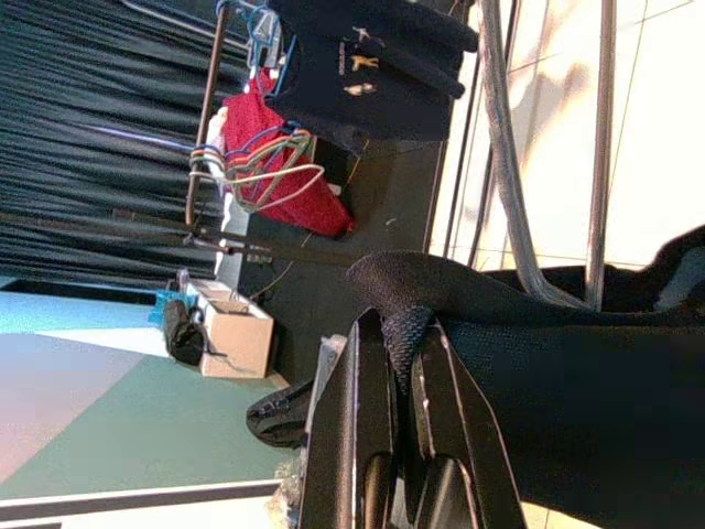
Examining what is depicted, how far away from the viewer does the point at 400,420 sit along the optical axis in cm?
7.6

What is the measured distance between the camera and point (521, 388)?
0.10 metres

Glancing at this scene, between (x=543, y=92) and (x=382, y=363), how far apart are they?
111.3cm

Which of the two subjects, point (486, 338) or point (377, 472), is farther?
point (486, 338)

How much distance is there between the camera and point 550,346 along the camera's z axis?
4.08 inches

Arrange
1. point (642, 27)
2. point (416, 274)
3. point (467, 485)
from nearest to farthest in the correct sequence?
point (467, 485)
point (416, 274)
point (642, 27)

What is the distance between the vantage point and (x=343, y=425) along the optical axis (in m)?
0.07

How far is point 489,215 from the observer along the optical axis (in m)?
1.11

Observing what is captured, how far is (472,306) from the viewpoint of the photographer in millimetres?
100

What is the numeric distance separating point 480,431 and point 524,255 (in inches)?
2.84

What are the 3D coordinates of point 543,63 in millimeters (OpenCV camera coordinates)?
(435, -454, 1035)

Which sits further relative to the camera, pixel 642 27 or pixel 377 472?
pixel 642 27

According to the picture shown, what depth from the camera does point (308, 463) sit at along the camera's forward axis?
0.07m

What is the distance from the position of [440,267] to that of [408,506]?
49mm

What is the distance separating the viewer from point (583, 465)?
0.11 meters

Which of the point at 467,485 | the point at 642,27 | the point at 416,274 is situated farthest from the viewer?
the point at 642,27

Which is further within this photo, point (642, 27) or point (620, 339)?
point (642, 27)

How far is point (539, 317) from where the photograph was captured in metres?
0.11

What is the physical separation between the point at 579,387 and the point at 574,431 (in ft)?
0.03

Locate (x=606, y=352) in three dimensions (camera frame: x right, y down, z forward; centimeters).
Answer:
(6.0, 2.1, 10.6)

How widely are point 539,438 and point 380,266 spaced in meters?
0.05

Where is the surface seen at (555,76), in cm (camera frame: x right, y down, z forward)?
(44.6, -40.9, 99.7)

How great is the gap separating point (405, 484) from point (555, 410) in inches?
1.94
